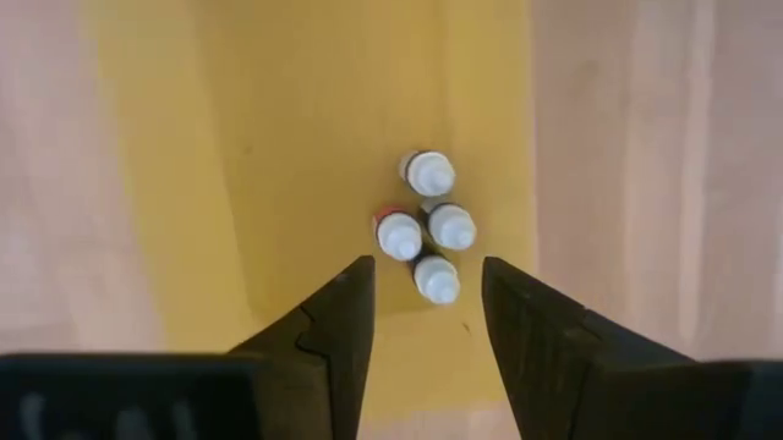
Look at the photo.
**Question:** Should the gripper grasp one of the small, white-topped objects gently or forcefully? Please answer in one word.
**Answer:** Gently

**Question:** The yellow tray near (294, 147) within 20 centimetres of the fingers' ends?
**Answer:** yes

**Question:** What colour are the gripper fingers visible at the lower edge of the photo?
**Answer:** The gripper fingers are black.

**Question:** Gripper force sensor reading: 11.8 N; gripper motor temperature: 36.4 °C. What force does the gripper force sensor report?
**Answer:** The gripper force sensor reports a force of 11.8 N.

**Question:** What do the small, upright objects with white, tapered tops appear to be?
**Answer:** Small capped bottles

